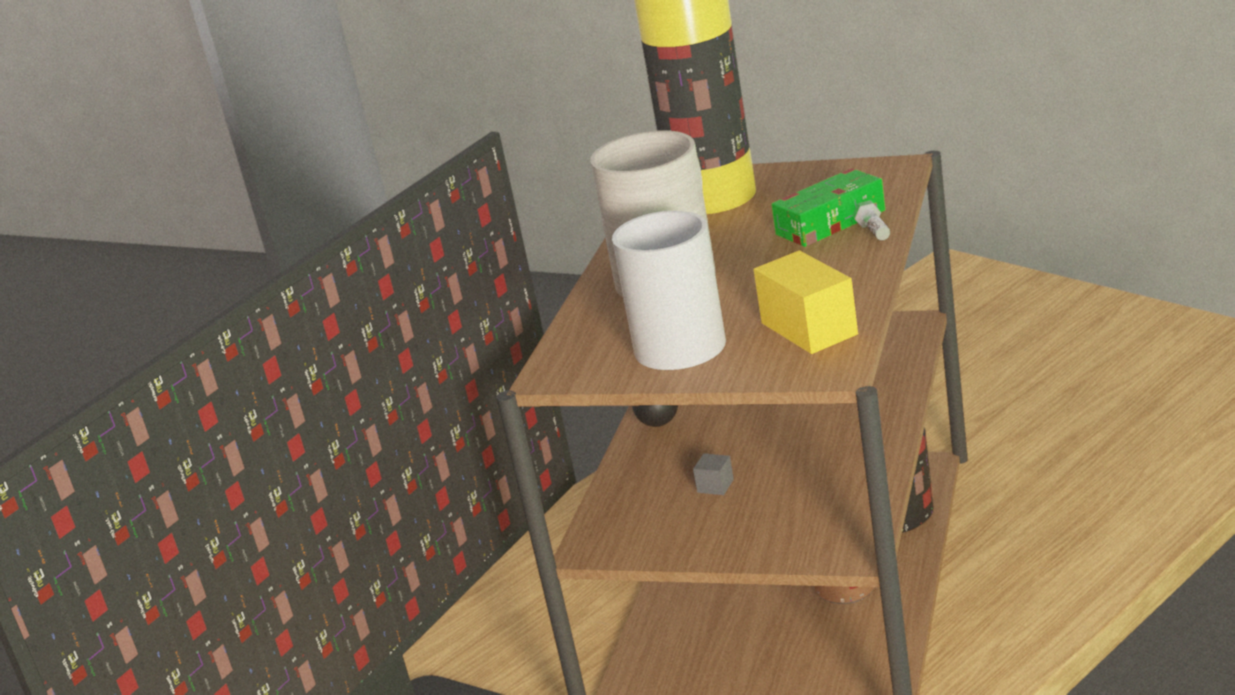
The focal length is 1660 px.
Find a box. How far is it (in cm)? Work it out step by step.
Pixel: (826, 206)
Edge pixels: (776, 230), (882, 183)
Apparent span = sqrt((882 - 776)^2 + (230 - 183)^2) = 116 px
True span: about 9.5 cm
Depth = focal length * true span / apparent span = 1660 * 9.5 / 116 = 135.9 cm
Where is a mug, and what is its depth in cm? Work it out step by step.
Pixel: (669, 289)
Edge pixels: (655, 212), (685, 367)
Apparent span = sqrt((685 - 655)^2 + (367 - 212)^2) = 158 px
True span: about 11.5 cm
Depth = focal length * true span / apparent span = 1660 * 11.5 / 158 = 120.8 cm
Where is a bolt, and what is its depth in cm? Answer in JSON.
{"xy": [871, 220], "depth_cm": 130.9}
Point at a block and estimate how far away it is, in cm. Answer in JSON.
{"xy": [805, 302], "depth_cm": 114.6}
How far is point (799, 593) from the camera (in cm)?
143.3
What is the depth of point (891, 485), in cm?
127.8
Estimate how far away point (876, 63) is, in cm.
335.6
